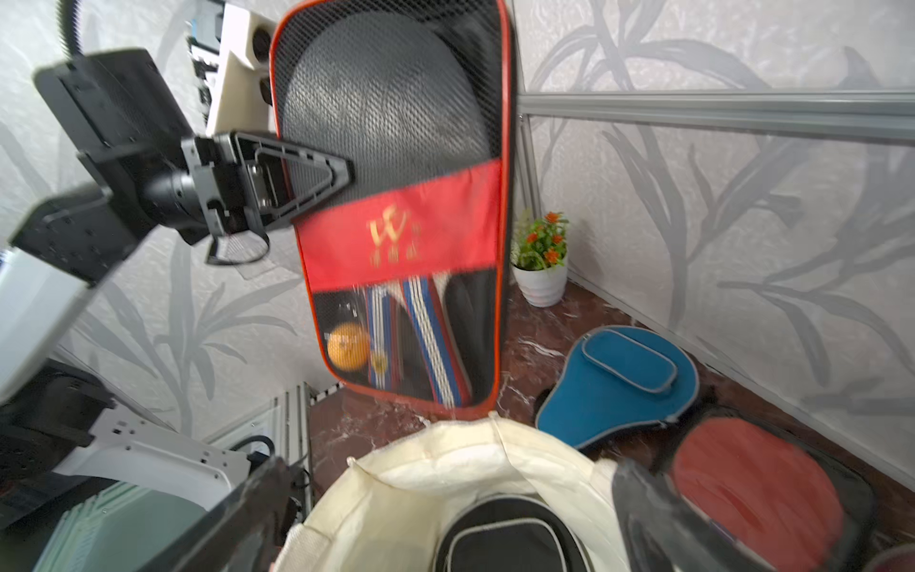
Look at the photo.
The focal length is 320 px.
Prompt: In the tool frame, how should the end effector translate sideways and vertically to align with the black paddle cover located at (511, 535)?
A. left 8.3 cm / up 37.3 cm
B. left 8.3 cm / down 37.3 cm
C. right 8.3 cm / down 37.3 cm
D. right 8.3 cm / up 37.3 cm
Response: C. right 8.3 cm / down 37.3 cm

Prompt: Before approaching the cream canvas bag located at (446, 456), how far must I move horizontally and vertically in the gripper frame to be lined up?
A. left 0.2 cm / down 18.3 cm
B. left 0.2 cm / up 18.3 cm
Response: A. left 0.2 cm / down 18.3 cm

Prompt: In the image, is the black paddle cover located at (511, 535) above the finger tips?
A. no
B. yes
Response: A. no

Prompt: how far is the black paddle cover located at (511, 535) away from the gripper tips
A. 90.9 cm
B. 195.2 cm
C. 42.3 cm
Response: C. 42.3 cm

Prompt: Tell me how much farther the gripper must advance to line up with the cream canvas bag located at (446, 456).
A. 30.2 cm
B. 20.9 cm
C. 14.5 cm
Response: C. 14.5 cm

